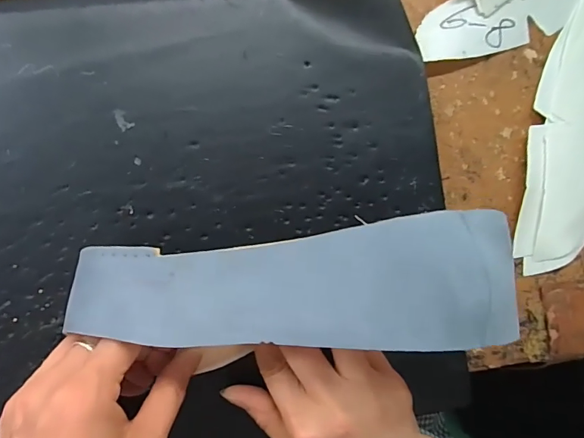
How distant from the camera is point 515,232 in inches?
12.72

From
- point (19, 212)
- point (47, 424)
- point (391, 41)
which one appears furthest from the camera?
point (391, 41)

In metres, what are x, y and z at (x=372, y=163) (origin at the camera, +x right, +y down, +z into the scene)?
(0.056, -0.038, 0.295)

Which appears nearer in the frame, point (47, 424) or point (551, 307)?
point (47, 424)

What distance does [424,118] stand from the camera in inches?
11.93

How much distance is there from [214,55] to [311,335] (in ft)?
0.629

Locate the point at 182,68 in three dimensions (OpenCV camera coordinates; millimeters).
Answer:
(-71, -97, 281)

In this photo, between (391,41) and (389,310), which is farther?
(391,41)

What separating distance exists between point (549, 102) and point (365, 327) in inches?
10.03

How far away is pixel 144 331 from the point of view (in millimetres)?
210

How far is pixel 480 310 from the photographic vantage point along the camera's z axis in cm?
18.7

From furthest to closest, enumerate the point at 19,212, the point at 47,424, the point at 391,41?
the point at 391,41
the point at 19,212
the point at 47,424

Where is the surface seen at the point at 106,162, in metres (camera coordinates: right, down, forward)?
(-0.118, -0.035, 0.272)

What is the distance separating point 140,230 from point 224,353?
9.7cm

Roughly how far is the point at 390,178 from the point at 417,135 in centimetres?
3.6

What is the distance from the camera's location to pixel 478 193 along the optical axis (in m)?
0.327

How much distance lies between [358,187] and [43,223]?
206 mm

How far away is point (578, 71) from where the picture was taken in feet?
1.087

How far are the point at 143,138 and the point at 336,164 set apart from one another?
0.128 meters

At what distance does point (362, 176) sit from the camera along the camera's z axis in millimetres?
295

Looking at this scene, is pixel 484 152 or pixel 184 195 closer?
pixel 184 195

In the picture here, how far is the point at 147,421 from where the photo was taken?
21.6cm

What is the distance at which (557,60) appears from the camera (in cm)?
33.8
